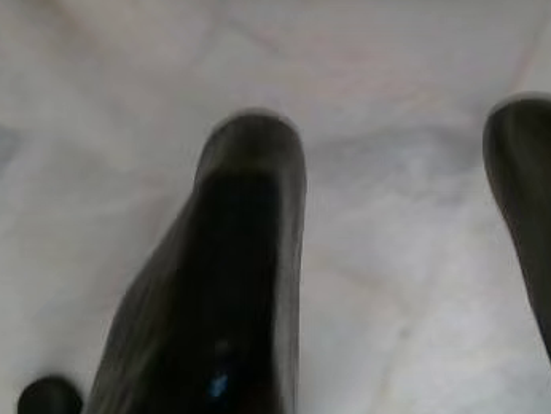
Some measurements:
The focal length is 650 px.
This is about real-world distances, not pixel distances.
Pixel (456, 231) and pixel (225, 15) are 32.9 centimeters apart.
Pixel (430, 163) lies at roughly 63.1 centimeters from the camera.
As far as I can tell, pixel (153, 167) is 67.4 centimeters from the camera.
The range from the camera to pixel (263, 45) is 66.5 centimeters.
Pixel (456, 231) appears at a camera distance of 62.3 centimeters.
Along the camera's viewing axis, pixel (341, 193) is 64.4 centimeters out.
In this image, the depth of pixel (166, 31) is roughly 68.2 centimeters.
